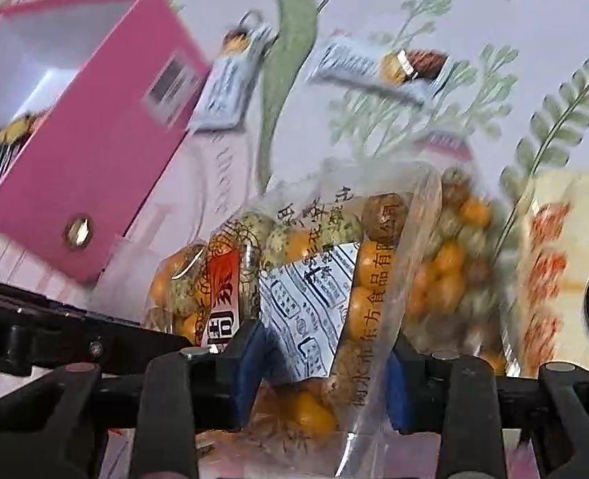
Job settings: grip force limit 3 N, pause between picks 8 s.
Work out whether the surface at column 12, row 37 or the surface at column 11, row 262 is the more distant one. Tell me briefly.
The surface at column 12, row 37.

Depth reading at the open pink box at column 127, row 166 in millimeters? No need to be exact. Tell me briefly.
I'd estimate 368 mm.

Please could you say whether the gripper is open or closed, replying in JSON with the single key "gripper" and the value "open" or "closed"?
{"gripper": "open"}

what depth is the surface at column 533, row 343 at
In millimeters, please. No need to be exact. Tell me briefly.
Maybe 197 mm.

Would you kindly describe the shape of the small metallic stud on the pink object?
The stud is round.

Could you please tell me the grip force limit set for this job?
The grip force limit is 3 N.

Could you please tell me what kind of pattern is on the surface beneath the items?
A green leaf pattern

